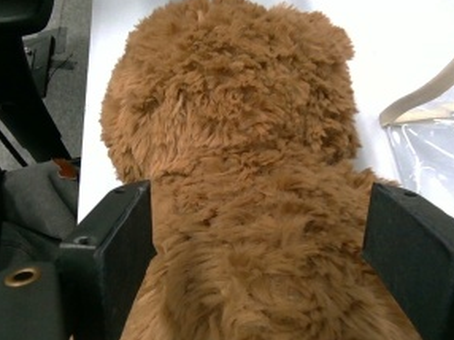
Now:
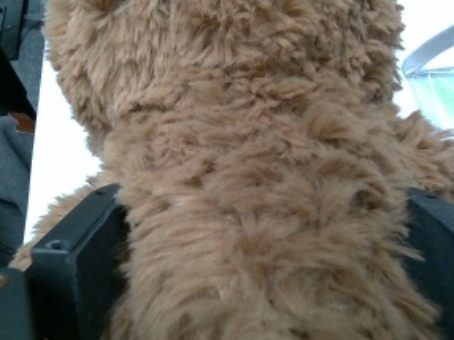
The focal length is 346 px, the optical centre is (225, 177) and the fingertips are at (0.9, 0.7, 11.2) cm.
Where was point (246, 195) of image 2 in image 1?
[234, 231]
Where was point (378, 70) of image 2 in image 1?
[335, 138]
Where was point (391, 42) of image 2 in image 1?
[343, 117]
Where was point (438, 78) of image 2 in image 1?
[409, 129]
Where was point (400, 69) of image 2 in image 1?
[369, 127]
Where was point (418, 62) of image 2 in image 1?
[390, 117]
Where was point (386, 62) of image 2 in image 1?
[340, 133]
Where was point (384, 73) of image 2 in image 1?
[340, 140]
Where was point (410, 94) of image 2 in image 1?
[387, 144]
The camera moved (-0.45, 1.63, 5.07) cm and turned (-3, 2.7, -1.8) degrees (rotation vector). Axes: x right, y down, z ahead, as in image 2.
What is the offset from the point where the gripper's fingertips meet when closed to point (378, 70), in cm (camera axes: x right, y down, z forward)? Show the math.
Same point in image 1: (335, 138)
Lens distortion: small
Corrected for the turn = (335, 138) rotated by (3, -2.7, 1.8) degrees = (319, 123)
Shift in x = 319 - 378 = -59 px
Pixels from centre = 319 - 225 = 94 px
Depth = (focal length * move right - pixels from centre * move ahead) / shift = (346 * (-0.45) - 94 * 5.07) / (-59) = (-155.7 - 476.58) / (-59) = -632.28 / (-59) = 10.7 cm
Right of the camera = (x - centre x) * depth / focal length = (378 - 225) * 10.7 / 346 = 4.7 cm
Down from the camera = (y - centre y) * depth / focal length = (70 - 177) * 10.7 / 346 = -3.3 cm
Offset = (right, down, depth) - fingertips = (4.7, -3.3, 10.7) - (0.9, 0.7, 11.2) = (3.8, -4.0, -0.5) cm
Would closing now pinch that exact spot? no
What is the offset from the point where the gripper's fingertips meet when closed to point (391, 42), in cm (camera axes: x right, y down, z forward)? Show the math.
Same point in image 1: (343, 117)
Lens distortion: small
Corrected for the turn = (343, 117) rotated by (3, -2.7, 1.8) degrees = (328, 103)
Shift in x = 328 - 391 = -63 px
Pixels from centre = 328 - 225 = 103 px
Depth = (focal length * move right - pixels from centre * move ahead) / shift = (346 * (-0.45) - 103 * 5.07) / (-63) = (-155.7 - 522.21) / (-63) = -677.91 / (-63) = 10.8 cm
Right of the camera = (x - centre x) * depth / focal length = (391 - 225) * 10.8 / 346 = 5.2 cm
Down from the camera = (y - centre y) * depth / focal length = (42 - 177) * 10.8 / 346 = -4.2 cm
Offset = (right, down, depth) - fingertips = (5.2, -4.2, 10.8) - (0.9, 0.7, 11.2) = (4.3, -4.9, -0.4) cm
Would closing now pinch that exact spot? no
